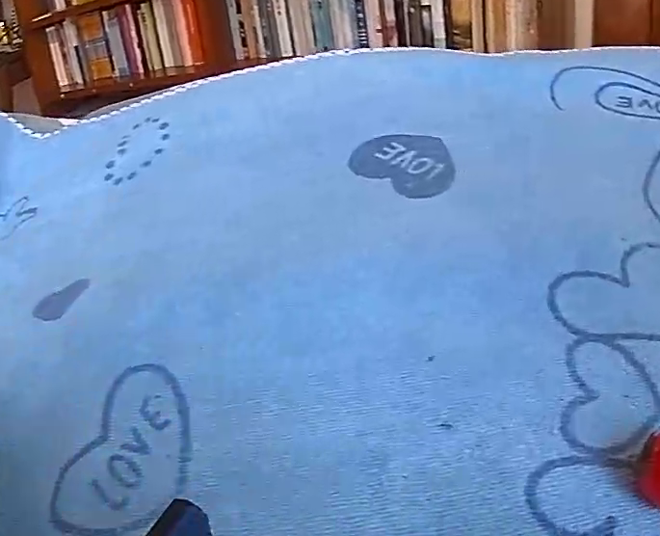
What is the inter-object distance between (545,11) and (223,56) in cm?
79.2

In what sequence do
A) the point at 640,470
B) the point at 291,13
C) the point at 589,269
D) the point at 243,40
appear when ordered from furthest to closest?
the point at 243,40, the point at 291,13, the point at 589,269, the point at 640,470

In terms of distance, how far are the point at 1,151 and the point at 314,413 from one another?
0.386 meters

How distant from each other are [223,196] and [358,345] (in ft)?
0.532

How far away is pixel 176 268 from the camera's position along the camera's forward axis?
0.303 meters

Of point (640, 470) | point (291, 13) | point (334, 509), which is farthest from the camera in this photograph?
point (291, 13)

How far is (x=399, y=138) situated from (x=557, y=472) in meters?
0.260

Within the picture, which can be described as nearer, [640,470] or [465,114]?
[640,470]

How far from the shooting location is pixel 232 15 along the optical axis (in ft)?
4.521

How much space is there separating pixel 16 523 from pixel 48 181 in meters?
0.307

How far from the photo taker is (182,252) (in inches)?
12.41

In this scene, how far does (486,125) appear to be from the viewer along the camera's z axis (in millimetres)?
386

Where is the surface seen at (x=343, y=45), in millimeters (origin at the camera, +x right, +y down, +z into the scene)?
(15, -505, 1287)

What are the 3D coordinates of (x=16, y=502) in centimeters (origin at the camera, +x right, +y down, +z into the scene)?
(-12.8, 8.6, 19.8)

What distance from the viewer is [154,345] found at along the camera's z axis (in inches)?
10.13

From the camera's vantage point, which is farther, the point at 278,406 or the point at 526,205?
the point at 526,205

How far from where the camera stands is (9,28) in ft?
6.544

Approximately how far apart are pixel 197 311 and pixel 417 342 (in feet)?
0.345

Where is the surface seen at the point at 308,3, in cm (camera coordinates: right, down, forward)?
(-6.9, -60.4, 126.7)

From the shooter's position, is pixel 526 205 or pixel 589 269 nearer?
pixel 589 269

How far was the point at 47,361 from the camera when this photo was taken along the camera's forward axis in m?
0.261

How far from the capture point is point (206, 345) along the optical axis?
0.252 metres

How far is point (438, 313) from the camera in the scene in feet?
0.801
